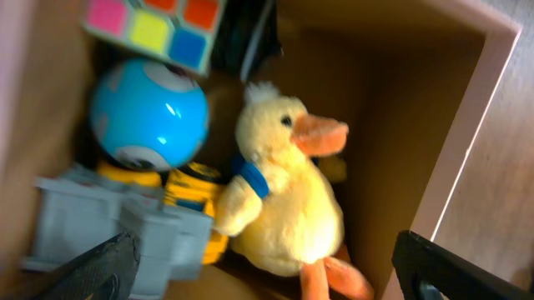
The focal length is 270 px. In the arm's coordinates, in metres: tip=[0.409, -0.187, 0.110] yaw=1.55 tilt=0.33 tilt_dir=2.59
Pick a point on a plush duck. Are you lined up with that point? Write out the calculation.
Plush duck: pixel (279, 211)
Spot straight below the gripper: (248, 192)
Error right in the image ≈ 0.018 m
Error up in the image ≈ -0.013 m
Image right, in the arm's axes = (cos(yaw), sin(yaw)) = (cos(1.55), sin(1.55)) = (0.021, 1.000)
Image up, in the arm's axes = (-sin(yaw), cos(yaw)) = (-1.000, 0.021)
Move = error right × image right + error up × image up = 0.018 × (0.021, 1.000) + (-0.013) × (-1.000, 0.021) = (0.013, 0.018) m
New position = tip + move = (0.409, -0.187) + (0.013, 0.018) = (0.422, -0.169) m
Length of the move = √(0.013² + 0.018²) = 0.022 m
Lined up (within 0.02 m)? 0.022 ≥ 0.02, so no
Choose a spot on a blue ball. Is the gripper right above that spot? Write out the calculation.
Blue ball: pixel (148, 117)
Spot straight below the gripper: (248, 192)
Error right in the image ≈ -0.048 m
Error up in the image ≈ 0.043 m
Image right, in the arm's axes = (cos(yaw), sin(yaw)) = (cos(1.55), sin(1.55)) = (0.021, 1.000)
Image up, in the arm's axes = (-sin(yaw), cos(yaw)) = (-1.000, 0.021)
Move = error right × image right + error up × image up = -0.048 × (0.021, 1.000) + 0.043 × (-1.000, 0.021) = (-0.044, -0.047) m
New position = tip + move = (0.409, -0.187) + (-0.044, -0.047) = (0.365, -0.234) m
Length of the move = √((-0.044)² + (-0.047)²) = 0.064 m
Lined up (within 0.02 m)? 0.064 ≥ 0.02, so no
